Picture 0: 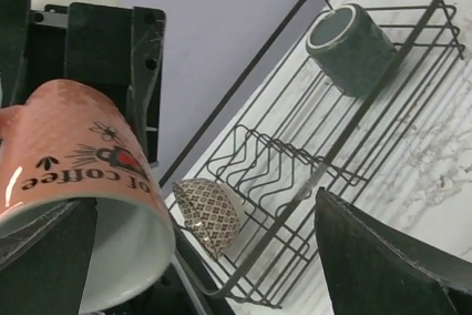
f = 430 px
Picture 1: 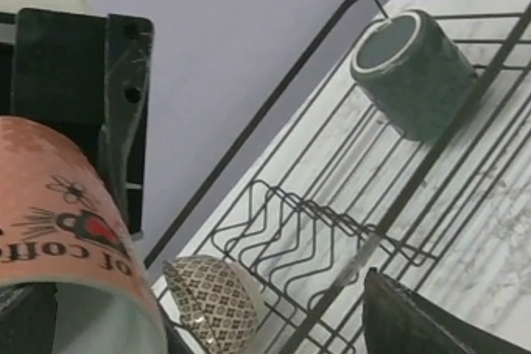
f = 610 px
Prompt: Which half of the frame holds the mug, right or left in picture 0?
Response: left

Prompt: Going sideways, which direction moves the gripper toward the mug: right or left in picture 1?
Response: left

